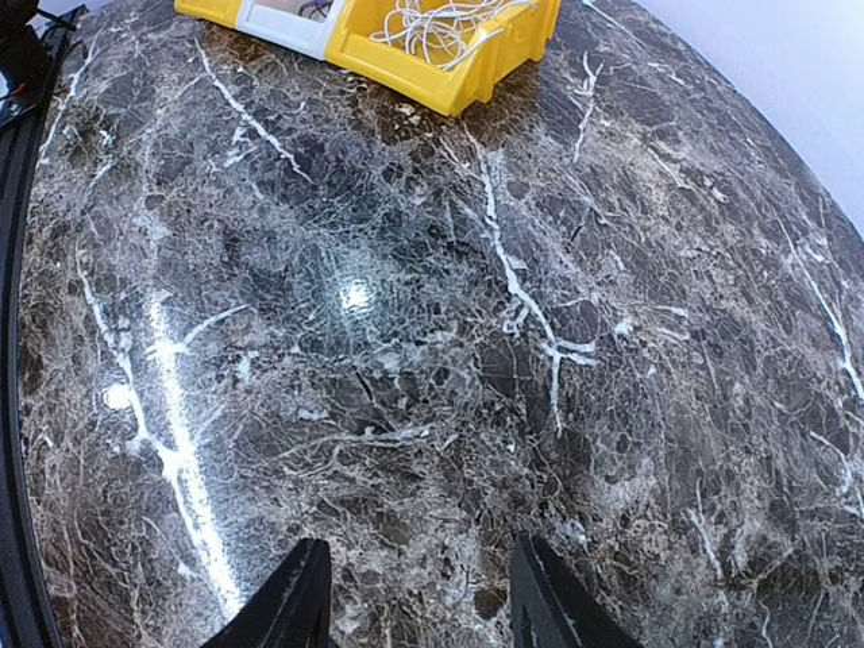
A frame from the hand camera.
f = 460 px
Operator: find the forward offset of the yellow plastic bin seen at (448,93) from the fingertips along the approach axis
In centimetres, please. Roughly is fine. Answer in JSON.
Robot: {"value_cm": 26}
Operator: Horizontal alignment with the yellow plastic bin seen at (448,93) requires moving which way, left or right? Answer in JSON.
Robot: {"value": "right"}
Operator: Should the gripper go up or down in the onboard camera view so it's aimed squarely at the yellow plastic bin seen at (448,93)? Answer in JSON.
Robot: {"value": "up"}
